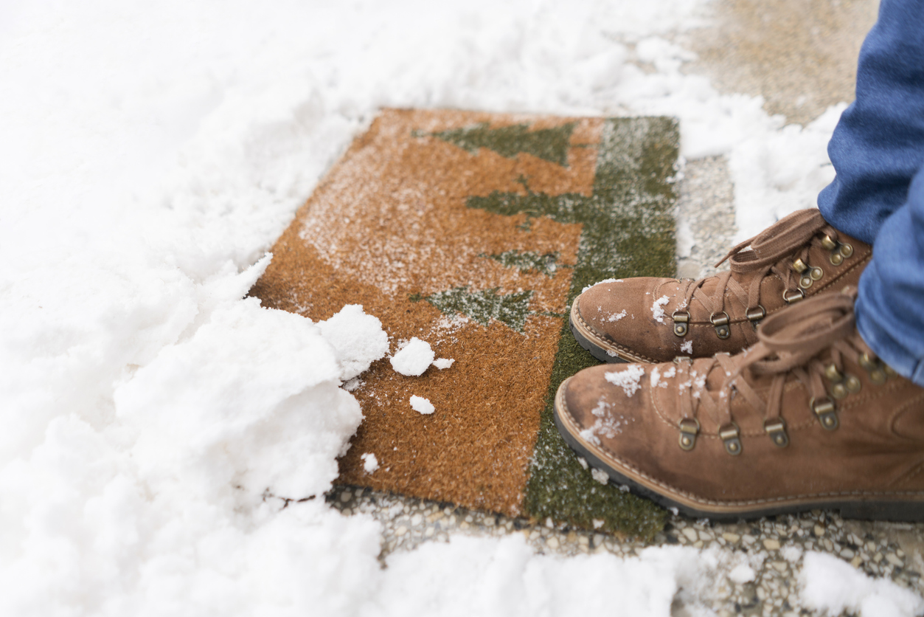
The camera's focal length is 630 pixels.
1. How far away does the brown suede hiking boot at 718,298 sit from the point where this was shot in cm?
53.8 centimeters.
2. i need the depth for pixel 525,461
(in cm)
51.8 centimeters.
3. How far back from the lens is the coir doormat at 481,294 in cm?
65.8 centimeters.
